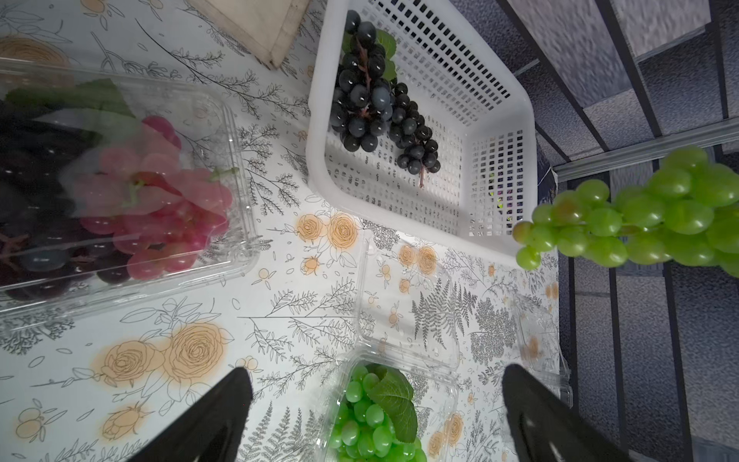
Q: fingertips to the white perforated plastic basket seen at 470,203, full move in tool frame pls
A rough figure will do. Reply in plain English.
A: It's 164 mm right, 72 mm down and 346 mm forward.
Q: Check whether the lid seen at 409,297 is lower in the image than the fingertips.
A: No.
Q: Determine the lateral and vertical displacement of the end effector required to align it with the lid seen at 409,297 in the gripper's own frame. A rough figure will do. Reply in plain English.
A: To line the gripper up with the lid seen at 409,297 in its own frame, it should move 50 mm right and 153 mm down.
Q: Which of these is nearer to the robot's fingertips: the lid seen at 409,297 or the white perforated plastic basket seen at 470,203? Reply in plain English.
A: The lid sits closer.
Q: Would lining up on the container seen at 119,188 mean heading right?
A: no
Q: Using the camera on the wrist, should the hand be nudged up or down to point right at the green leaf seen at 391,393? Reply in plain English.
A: The answer is down.
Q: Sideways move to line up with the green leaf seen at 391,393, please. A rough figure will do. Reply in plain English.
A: 19 mm right, more or less.
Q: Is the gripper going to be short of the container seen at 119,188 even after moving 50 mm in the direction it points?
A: yes
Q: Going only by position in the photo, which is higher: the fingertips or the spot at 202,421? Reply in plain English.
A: In the photo, the fingertips appear higher than the spot at 202,421.
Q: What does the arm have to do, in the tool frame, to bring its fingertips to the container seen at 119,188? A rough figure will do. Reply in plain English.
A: In the end effector's own frame, reaching the container seen at 119,188 takes a move of 142 mm left, 42 mm up and 77 mm forward.
